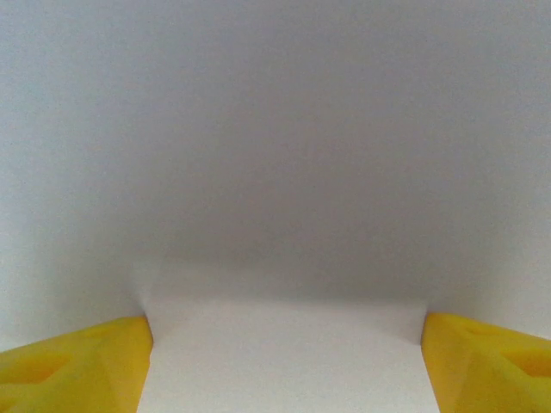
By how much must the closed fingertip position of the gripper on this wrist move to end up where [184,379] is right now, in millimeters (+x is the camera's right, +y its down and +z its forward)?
(-30, 17, 7)

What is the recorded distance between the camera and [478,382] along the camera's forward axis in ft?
0.22

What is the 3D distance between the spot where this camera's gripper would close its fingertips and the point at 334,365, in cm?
1.9

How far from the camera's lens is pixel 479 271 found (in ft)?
0.28

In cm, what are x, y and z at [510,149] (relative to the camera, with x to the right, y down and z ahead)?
(5.1, -1.3, 7.3)

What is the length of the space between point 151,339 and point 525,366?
9.1 cm

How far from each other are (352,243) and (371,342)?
33mm

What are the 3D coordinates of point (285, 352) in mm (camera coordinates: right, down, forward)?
(2, 41, 96)

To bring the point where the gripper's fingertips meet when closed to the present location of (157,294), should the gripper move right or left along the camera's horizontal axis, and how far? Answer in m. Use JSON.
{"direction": "left", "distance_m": 0.033}

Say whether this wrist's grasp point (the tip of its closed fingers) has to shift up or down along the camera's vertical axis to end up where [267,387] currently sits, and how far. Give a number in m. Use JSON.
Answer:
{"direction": "down", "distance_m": 0.020}

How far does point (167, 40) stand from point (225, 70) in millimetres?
12

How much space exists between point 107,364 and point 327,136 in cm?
6.8

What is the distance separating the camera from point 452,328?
0.256ft

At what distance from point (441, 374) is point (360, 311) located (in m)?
0.02

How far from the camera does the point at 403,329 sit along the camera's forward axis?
93mm

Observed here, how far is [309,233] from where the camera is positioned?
0.267 ft

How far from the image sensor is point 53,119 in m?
0.07

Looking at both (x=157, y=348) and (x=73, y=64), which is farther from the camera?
(x=157, y=348)

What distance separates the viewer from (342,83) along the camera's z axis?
6.8cm

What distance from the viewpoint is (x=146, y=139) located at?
7.3 cm

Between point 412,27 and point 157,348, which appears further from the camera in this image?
point 157,348

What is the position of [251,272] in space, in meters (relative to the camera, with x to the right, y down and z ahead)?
(-0.007, 0.017, 0.086)

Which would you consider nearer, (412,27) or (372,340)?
(412,27)

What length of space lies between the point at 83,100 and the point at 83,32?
0.042 feet

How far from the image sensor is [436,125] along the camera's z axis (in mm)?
71
